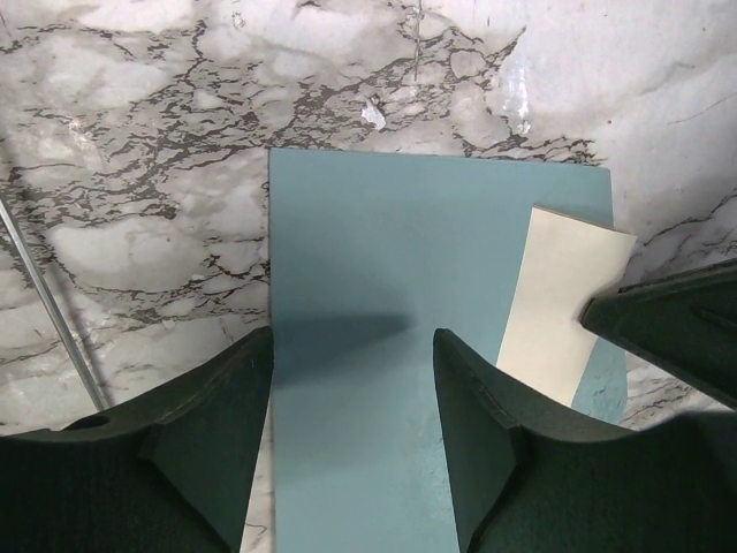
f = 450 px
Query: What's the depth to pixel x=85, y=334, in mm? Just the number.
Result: 136
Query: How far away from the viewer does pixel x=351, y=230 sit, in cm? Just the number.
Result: 15
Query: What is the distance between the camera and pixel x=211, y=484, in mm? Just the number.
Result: 92
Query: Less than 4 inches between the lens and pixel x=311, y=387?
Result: Nope.
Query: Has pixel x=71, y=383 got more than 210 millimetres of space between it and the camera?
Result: Nope.
